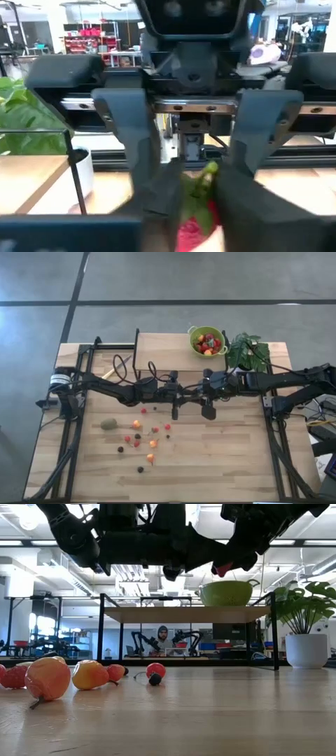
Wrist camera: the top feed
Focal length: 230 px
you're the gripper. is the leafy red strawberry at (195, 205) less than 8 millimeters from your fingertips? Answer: No.
